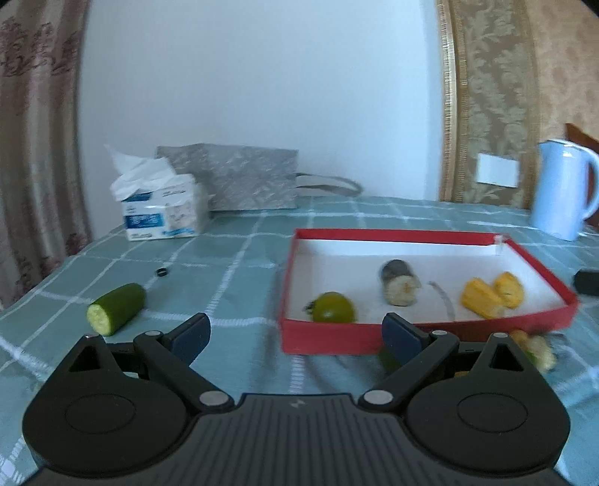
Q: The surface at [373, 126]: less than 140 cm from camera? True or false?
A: true
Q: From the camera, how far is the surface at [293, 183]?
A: 52.5 cm
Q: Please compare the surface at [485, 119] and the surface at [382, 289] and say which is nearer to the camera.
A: the surface at [382, 289]
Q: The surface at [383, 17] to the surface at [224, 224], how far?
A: 77.3 cm
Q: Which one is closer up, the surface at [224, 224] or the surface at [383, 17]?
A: the surface at [224, 224]
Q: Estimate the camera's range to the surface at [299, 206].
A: 56.1 cm
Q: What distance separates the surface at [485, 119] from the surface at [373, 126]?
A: 35.0 cm
